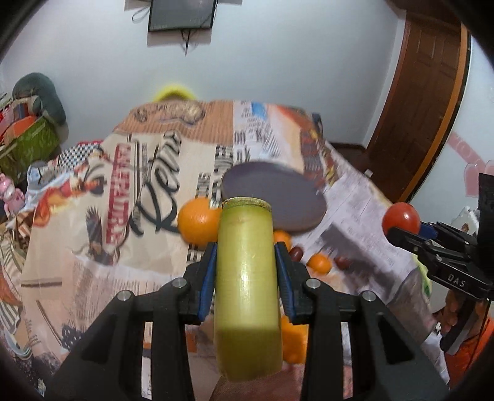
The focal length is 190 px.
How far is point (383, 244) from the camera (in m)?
0.286
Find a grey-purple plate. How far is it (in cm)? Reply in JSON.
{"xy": [297, 204], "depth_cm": 33.6}
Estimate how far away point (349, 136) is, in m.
1.854
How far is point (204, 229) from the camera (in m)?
0.229
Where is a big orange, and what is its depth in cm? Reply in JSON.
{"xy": [198, 221], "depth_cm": 22.8}
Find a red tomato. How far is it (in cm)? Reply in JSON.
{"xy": [402, 215], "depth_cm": 14.5}
